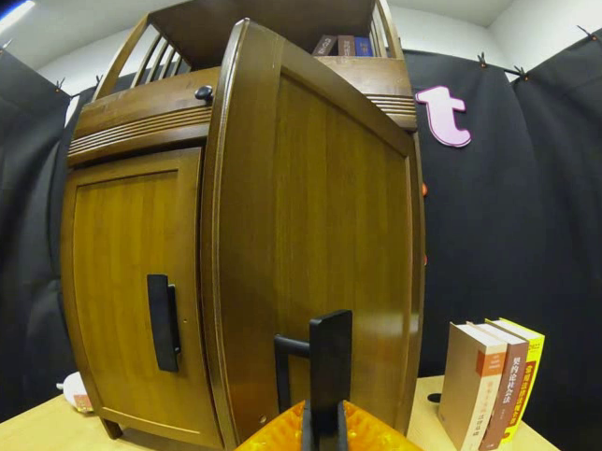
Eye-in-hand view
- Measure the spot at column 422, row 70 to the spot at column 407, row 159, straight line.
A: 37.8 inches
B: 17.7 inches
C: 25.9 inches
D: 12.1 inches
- A
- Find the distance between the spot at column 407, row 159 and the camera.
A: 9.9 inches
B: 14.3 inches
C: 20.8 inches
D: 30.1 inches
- B
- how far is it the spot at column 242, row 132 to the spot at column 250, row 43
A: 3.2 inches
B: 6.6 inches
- A
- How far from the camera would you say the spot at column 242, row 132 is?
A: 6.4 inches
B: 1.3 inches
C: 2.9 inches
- A
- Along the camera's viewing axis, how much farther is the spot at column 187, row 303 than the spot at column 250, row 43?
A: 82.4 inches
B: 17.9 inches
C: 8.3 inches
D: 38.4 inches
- C
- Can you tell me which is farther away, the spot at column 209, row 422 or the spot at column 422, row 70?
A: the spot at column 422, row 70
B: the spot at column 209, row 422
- A
